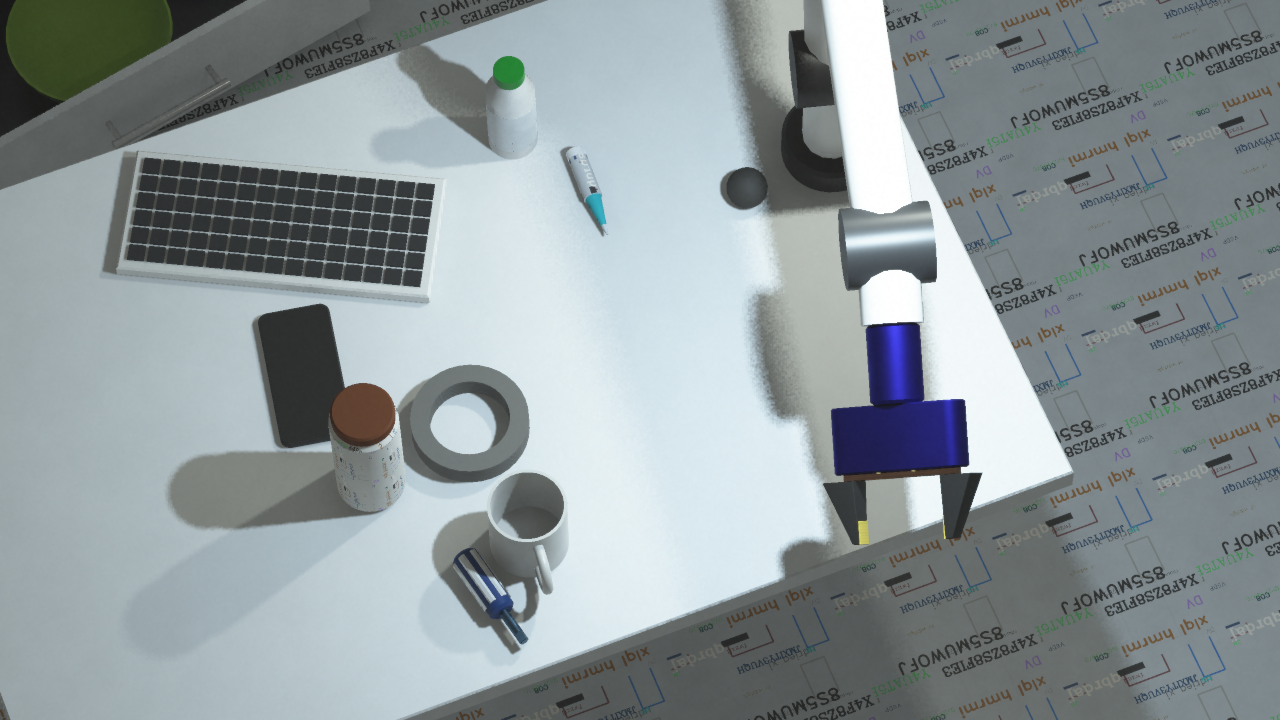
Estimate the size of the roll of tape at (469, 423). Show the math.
Real size ≈ 11.1 cm
Endpoints: (410, 423), (529, 423)
Size in pixels = 529 − 410 = 119 px
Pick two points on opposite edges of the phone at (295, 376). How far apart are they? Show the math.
Real size ≈ 6.9 cm
Endpoints: (269, 382), (340, 368)
Size in pixels = √((340 − 269)² + (382 − 368)²) = 72 px
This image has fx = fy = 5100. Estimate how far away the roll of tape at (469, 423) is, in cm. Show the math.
Distance = focal length × real size / size in pixels = 5100 × 11.1 / 119 = 475.7 cm
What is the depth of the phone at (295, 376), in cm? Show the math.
Distance = focal length × real size / size in pixels = 5100 × 6.9 / 72 = 488.8 cm
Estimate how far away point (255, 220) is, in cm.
488.4
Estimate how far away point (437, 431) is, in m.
4.800
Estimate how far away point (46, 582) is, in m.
4.733
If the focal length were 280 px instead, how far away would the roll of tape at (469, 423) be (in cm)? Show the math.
Distance = focal length × real size / size in pixels = 280 × 11.1 / 119 = 26.1 cm
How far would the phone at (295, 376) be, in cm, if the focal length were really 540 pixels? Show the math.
Distance = focal length × real size / size in pixels = 540 × 6.9 / 72 = 51.8 cm
